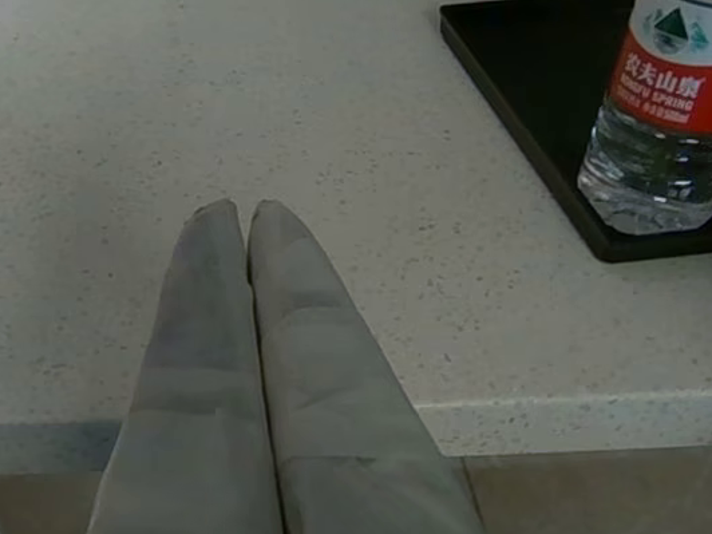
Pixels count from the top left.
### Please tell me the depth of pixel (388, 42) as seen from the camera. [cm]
63.7 cm

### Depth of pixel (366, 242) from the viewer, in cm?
47.4 cm

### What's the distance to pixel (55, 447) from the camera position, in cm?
37.4 cm

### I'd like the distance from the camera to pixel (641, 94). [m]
0.446 m

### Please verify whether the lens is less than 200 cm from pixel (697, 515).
yes

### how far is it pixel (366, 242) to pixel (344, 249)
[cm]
1.3 cm

